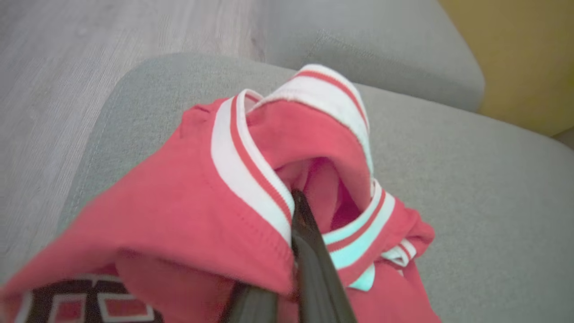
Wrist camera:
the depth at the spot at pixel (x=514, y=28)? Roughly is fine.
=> 57cm
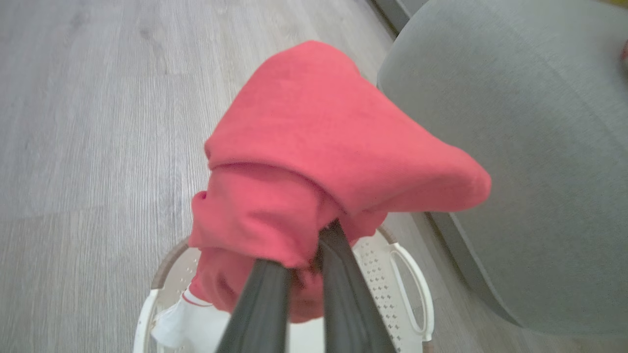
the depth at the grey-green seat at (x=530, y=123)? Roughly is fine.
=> 29cm
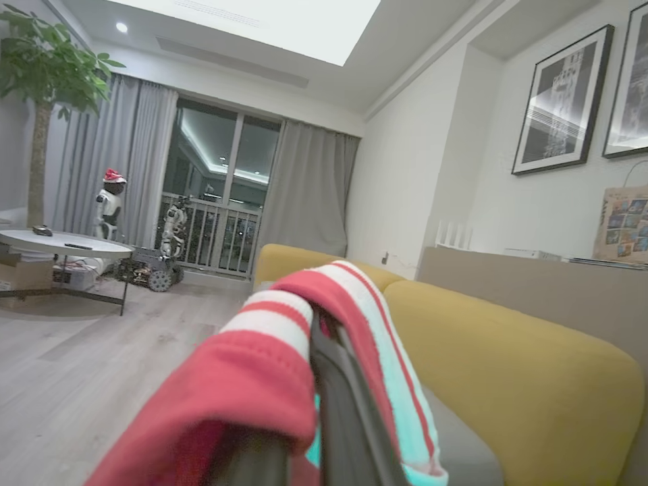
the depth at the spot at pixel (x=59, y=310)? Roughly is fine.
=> 212cm
